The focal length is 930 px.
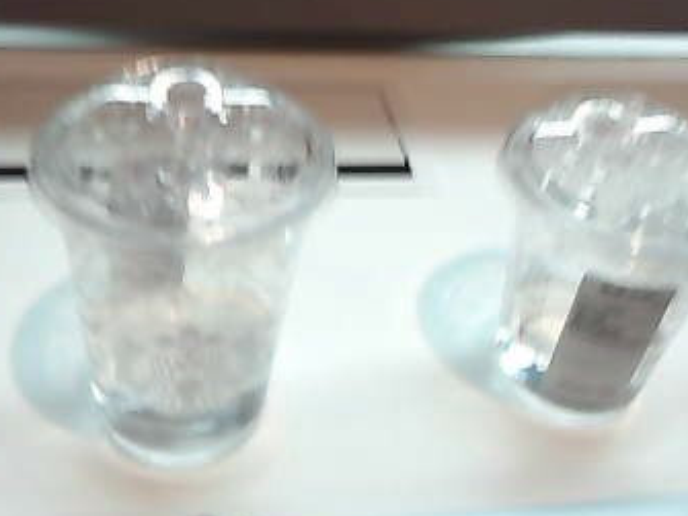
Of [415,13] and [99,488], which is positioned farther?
[415,13]

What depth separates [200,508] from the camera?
337 millimetres

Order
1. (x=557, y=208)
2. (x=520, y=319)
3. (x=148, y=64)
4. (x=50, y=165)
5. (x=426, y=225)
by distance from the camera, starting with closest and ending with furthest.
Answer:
(x=50, y=165) → (x=557, y=208) → (x=520, y=319) → (x=426, y=225) → (x=148, y=64)

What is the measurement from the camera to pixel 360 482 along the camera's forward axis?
35.4 cm

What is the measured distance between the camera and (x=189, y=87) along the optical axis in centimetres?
31.2

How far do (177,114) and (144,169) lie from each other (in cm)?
2.9

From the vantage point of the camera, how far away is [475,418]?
385mm

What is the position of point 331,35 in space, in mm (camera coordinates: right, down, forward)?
(-8, -146, 605)

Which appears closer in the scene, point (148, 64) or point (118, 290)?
point (118, 290)

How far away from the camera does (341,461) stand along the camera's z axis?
1.182 ft

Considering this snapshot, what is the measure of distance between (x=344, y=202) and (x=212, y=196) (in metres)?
0.21

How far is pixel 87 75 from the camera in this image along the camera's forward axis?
56.3 centimetres

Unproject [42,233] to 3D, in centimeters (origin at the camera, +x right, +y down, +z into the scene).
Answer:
(-14.4, -1.2, 44.3)

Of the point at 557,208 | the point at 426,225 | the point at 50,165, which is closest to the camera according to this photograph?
the point at 50,165

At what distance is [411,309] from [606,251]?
0.418 ft

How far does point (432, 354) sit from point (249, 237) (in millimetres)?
158

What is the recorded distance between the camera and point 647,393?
40.6 centimetres

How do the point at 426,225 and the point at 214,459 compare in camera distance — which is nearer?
the point at 214,459

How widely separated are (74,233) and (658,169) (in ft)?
0.69

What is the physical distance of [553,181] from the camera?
0.33 m

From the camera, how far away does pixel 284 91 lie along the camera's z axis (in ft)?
1.88

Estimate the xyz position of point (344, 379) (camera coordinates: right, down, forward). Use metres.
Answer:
(0.000, 0.050, 0.393)

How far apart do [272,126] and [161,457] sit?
13.1 centimetres
